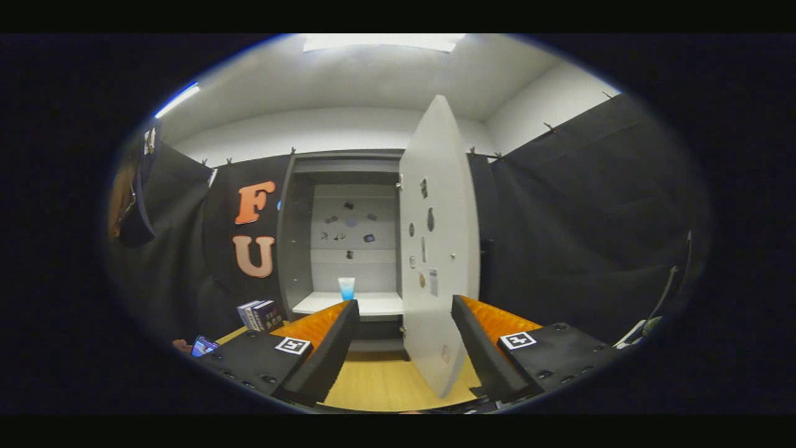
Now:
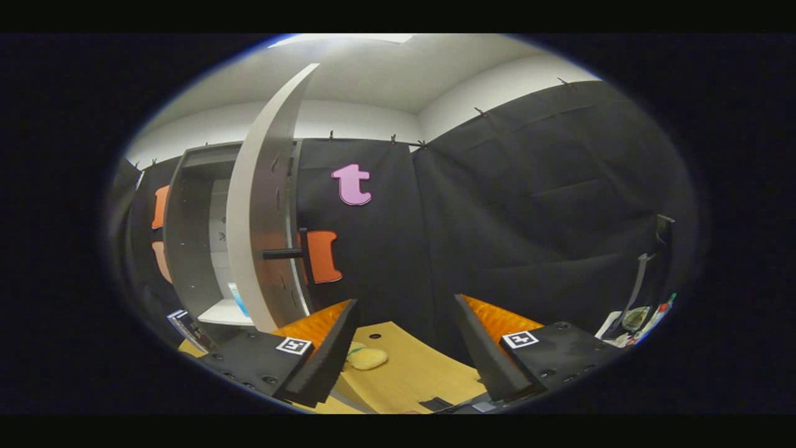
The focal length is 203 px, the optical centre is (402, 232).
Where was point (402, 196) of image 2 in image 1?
[484, 207]
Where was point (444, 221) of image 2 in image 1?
[521, 232]
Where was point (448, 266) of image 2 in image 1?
[521, 274]
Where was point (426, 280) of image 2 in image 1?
[500, 287]
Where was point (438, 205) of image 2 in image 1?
[517, 216]
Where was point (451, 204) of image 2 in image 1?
[528, 216]
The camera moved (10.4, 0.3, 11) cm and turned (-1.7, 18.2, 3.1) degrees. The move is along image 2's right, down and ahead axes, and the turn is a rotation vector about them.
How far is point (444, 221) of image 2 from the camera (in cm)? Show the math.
Match in image 1: (521, 232)
Lens distortion: too large to triangulate
Estimated depth ≈ 113.2 cm
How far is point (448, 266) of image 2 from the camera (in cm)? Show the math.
Match in image 1: (521, 274)
Lens distortion: too large to triangulate
Estimated depth ≈ 111.2 cm
